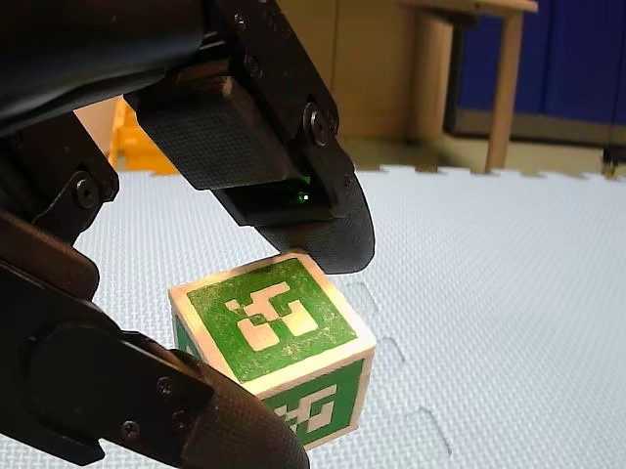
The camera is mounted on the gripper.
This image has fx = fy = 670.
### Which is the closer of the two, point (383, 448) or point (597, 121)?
Point (383, 448)

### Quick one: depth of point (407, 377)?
Approx. 1 ft

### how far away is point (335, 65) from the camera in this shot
Approx. 7 ft

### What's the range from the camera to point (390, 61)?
Approx. 7 ft

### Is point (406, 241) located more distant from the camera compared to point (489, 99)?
Nope

